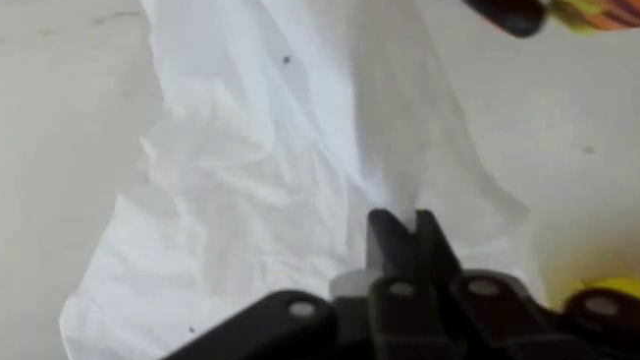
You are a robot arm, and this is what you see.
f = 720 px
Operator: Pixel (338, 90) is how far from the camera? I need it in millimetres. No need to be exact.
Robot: 166
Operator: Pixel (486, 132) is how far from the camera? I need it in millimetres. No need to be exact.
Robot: 280
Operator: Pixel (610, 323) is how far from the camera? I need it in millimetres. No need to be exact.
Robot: 119
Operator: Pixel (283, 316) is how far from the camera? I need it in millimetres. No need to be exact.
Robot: 118
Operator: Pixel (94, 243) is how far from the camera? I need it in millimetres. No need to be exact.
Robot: 262
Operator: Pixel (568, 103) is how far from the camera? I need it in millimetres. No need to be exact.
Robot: 281
